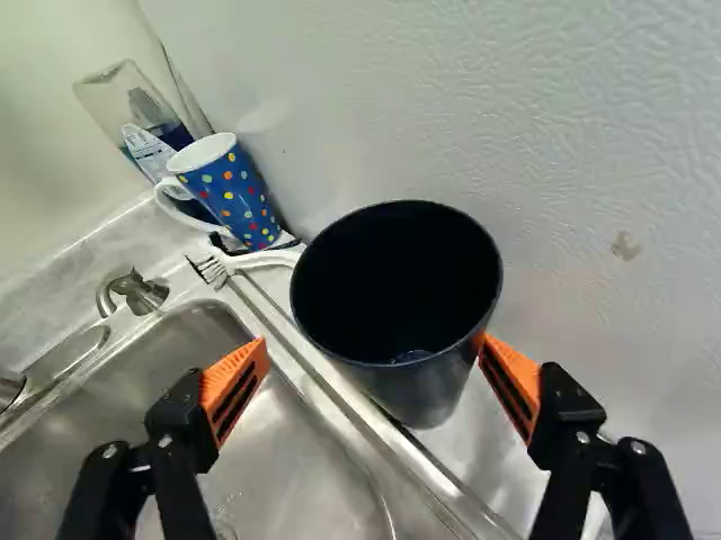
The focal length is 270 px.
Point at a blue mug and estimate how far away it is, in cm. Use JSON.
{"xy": [211, 168], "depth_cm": 29.9}
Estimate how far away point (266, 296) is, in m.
0.350
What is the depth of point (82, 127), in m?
0.333
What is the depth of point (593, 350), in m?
0.145
